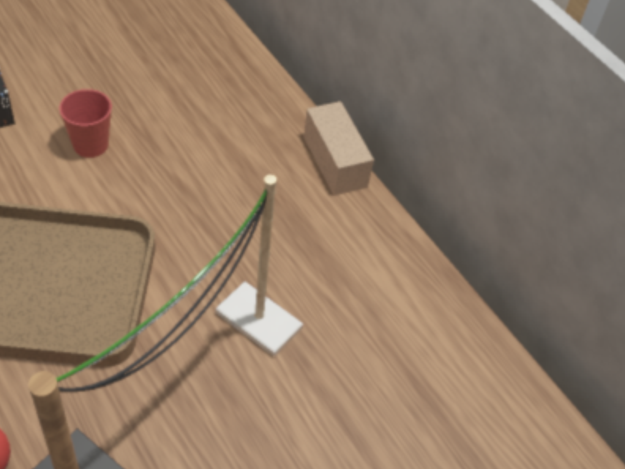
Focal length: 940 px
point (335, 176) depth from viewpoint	144 cm
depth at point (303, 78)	168 cm
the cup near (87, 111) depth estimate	147 cm
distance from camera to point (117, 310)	130 cm
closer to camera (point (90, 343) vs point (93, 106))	point (90, 343)
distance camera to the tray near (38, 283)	131 cm
